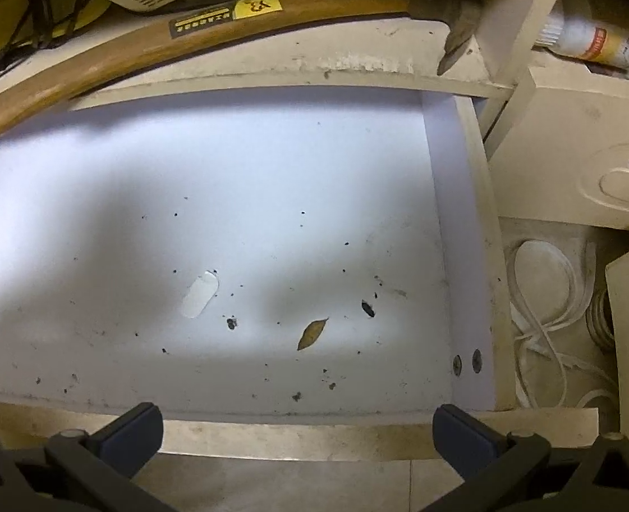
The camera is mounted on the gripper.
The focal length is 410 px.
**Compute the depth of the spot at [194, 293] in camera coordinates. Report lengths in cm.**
Somewhere near 26.7 cm.

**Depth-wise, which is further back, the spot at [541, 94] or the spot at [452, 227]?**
The spot at [452, 227].

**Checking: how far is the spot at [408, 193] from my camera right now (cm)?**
I'd estimate 29.2 cm.

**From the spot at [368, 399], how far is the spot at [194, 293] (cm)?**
Looks like 13.1 cm.

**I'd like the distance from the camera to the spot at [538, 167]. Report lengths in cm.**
It's about 25.6 cm away.

